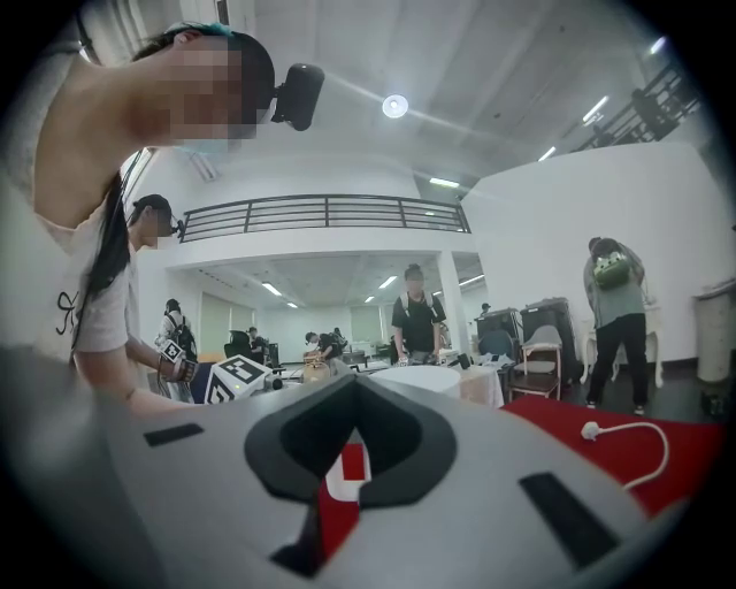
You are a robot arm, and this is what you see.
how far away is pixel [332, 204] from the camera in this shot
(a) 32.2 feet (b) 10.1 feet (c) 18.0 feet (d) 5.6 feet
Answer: b
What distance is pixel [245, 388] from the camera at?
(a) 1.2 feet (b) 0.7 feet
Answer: b
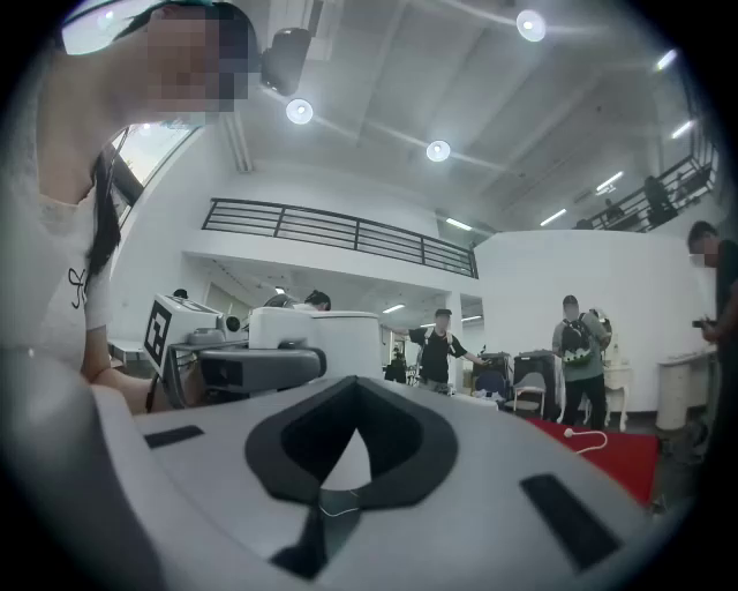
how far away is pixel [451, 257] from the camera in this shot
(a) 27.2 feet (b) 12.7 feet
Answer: b
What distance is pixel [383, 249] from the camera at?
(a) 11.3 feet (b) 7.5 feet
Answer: a
